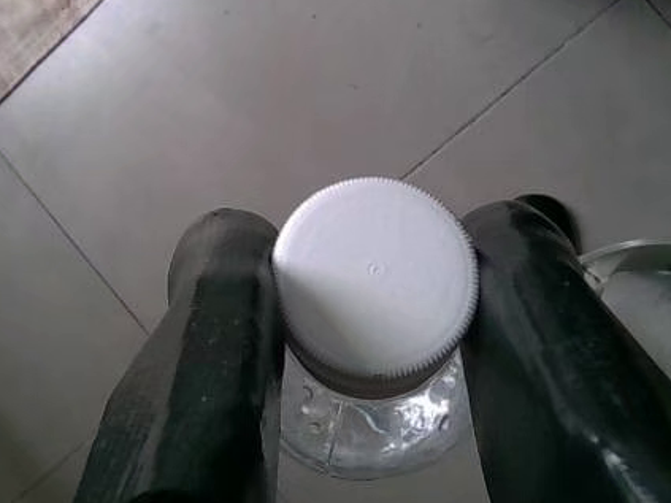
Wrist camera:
depth of the point at 459,313	8.2 centimeters
depth of the white ribbed cap at 376,280	8.1 centimeters
depth of the tiled floor at 284,37	61.9 centimeters
